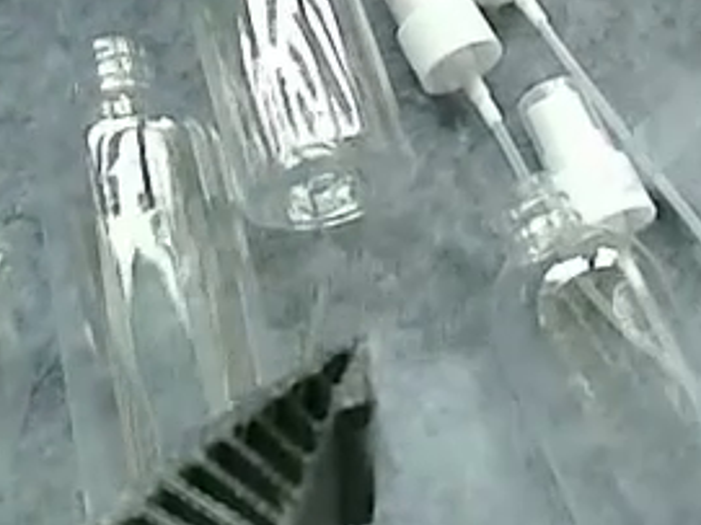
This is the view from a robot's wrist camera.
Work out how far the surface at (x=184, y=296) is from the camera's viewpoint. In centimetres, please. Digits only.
27.5

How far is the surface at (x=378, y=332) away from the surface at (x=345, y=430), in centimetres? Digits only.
15.1

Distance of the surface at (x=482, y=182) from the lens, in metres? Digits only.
0.293

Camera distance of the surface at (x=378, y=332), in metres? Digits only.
0.274

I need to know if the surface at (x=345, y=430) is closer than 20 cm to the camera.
yep

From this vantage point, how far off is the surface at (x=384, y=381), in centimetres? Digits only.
26.9

